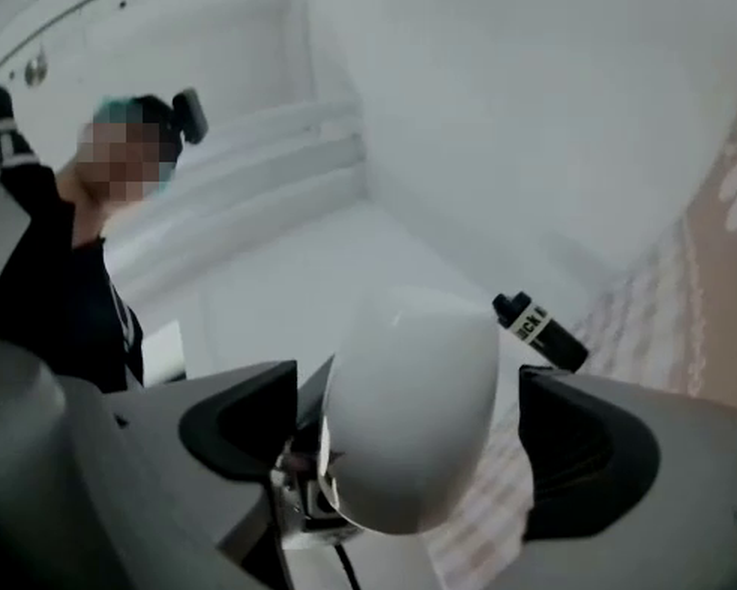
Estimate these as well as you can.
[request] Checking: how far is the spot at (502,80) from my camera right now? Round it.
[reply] 30 cm
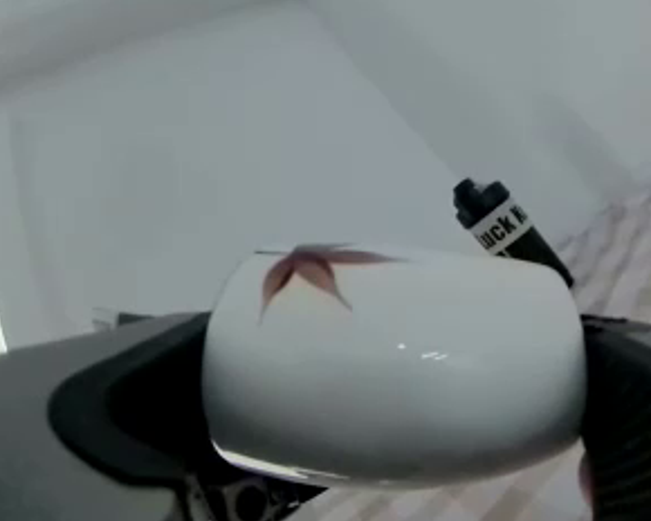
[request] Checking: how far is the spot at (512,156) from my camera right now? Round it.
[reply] 59 cm
